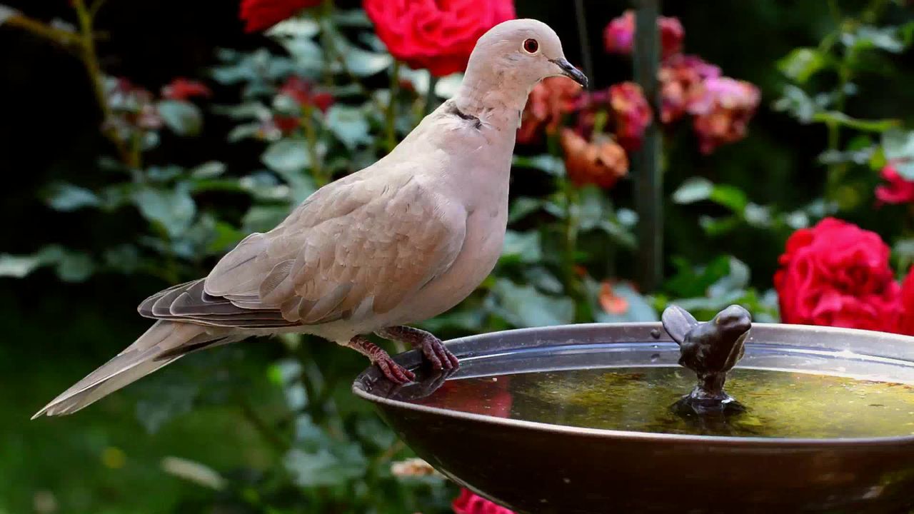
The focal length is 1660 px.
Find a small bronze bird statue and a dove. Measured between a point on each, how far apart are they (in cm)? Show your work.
Small bronze bird statue: pixel (709, 352), depth ≈ 72.2 cm
Dove: pixel (366, 234), depth ≈ 82.7 cm
Offset in the image plane ≈ 16.4 cm
Depth offset = 82.7 - 72.2 = 10.5 cm
Straight-line distance = sqrt(offset in the image plane^2 + depth offset^2) = sqrt(16.4^2 + 10.5^2) = 19.5 cm
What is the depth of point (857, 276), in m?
0.940
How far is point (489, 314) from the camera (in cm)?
106.6
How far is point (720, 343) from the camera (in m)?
0.717
